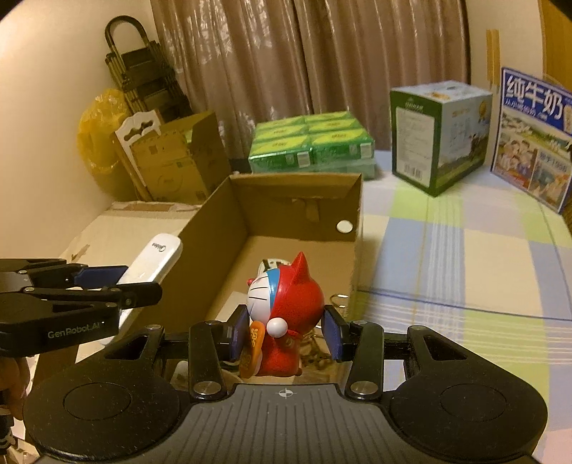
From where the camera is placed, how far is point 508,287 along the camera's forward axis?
0.980 ft

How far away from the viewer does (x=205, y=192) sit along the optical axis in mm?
1189

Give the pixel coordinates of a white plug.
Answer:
(272, 264)

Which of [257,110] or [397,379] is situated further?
[257,110]

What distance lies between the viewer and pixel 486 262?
34.3 cm

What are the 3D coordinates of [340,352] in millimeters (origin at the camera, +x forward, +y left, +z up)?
(95, -21, -40)

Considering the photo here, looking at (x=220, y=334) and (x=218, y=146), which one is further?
(x=218, y=146)

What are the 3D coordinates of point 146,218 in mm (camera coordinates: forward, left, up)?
(1182, 687, 139)

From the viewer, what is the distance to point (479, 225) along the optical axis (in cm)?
40.2

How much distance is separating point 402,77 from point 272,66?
727 mm

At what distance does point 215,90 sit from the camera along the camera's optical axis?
151.0 centimetres

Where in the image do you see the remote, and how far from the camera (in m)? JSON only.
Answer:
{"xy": [152, 264], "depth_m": 0.206}

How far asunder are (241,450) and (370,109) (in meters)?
1.581

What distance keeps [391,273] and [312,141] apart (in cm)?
31.9

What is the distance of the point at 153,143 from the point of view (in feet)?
3.510

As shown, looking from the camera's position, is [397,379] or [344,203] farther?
[344,203]

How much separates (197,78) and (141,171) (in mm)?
836

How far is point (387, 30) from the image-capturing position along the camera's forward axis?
0.921 meters

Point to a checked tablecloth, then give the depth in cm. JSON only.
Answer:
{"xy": [465, 271], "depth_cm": 34.3}

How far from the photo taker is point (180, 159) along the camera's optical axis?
1084 millimetres
